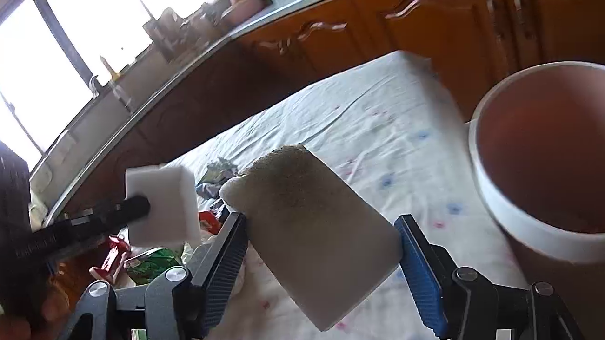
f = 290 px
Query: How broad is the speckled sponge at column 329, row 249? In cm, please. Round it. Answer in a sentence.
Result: I'd say 5 centimeters.
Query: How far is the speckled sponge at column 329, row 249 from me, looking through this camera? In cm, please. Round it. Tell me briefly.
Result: Around 11 centimeters.
